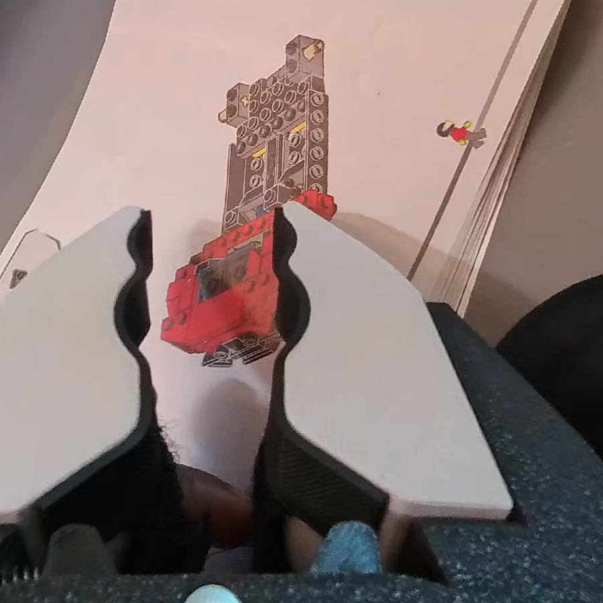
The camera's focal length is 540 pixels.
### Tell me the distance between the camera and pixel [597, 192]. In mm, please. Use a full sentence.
Looking through the camera, pixel [597, 192] is about 135 millimeters away.

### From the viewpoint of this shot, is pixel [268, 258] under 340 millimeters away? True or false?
true

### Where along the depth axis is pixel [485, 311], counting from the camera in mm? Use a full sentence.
The distance from the camera to pixel [485, 311] comes out to 134 millimeters.

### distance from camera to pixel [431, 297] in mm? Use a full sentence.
The image puts pixel [431, 297] at a depth of 136 millimeters.

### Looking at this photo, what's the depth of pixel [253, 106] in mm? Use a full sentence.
From the viewpoint of this photo, pixel [253, 106] is 156 millimeters away.

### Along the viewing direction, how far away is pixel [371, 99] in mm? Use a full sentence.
The estimated depth of pixel [371, 99] from the camera is 148 millimeters.

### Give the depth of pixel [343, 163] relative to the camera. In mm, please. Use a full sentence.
The z-distance from the camera to pixel [343, 163] is 147 millimeters.

